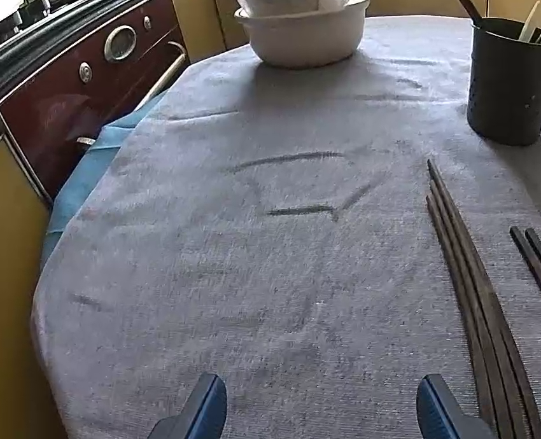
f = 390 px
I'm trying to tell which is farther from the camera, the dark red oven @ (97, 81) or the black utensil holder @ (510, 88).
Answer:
the dark red oven
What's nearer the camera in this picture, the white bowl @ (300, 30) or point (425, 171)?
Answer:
point (425, 171)
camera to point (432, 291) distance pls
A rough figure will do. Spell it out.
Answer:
eight inches
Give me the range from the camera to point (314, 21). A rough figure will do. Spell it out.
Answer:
seventeen inches
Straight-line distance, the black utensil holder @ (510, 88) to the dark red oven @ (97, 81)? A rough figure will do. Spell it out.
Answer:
twenty inches
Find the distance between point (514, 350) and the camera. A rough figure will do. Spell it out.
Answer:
seven inches
